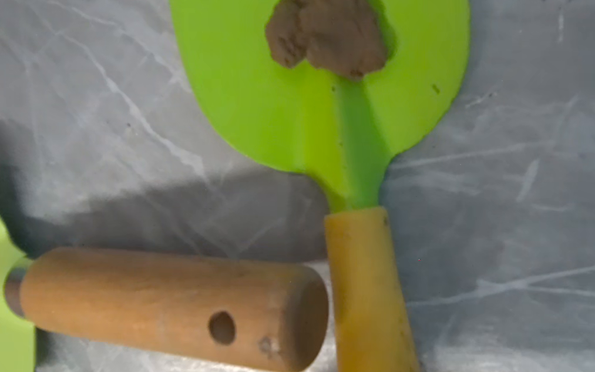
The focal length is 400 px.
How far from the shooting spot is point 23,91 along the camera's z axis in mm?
134

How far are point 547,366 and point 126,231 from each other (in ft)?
0.435

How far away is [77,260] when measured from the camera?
0.114 meters

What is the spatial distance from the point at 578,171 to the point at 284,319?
0.084 m

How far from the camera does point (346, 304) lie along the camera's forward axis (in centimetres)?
9.2

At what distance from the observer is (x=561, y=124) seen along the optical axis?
9.4 cm

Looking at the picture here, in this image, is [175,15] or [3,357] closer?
[175,15]

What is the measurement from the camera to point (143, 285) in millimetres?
99

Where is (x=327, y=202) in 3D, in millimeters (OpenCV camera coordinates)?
(9, 5, 114)

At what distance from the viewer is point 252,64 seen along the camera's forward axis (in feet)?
0.353

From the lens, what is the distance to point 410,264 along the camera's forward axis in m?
0.109

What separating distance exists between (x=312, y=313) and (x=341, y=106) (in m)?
0.048

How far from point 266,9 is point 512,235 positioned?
85mm

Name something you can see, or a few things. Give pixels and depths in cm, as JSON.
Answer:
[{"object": "bright-green hand trowel", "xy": [314, 123], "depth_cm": 10.6}]

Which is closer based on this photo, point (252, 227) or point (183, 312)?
point (183, 312)

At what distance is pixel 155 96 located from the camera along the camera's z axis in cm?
12.4

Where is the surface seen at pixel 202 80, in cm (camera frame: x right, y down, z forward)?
(-2.2, -2.4, 11.0)
